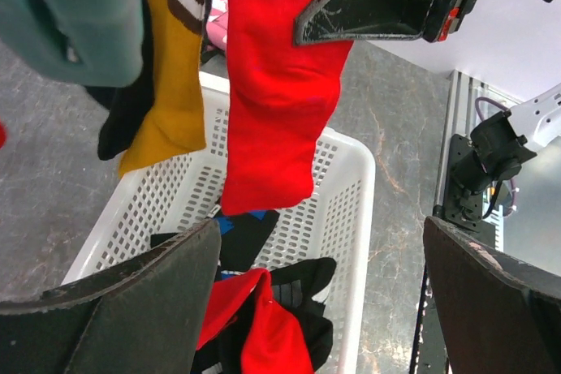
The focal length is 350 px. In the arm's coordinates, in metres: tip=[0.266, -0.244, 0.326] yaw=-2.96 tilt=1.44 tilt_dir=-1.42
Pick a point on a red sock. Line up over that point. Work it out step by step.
Red sock: at (279, 106)
Where the gripper would land: (267, 314)
Error right in the picture ≈ -0.020 m, after correcting for the viewing angle (in raw pixels, the point is right of the landing spot)
Error up in the picture ≈ 0.082 m
Picture right, in the arm's axes = (cos(yaw), sin(yaw)) = (cos(-2.96), sin(-2.96)) = (-0.984, -0.181)
Picture up, in the arm's axes = (-sin(yaw), cos(yaw)) = (0.181, -0.984)
Move = error right * picture right + error up * picture up = -0.020 * (-0.984, -0.181) + 0.082 * (0.181, -0.984) = (0.035, -0.077) m
New position = tip + move = (0.266, -0.244) + (0.035, -0.077) = (0.301, -0.321) m
Distance to move = sqrt(0.035^2 + (-0.077)^2) = 0.085 m
Lined up already (within 0.02 m)? 0.085 >= 0.02, so no
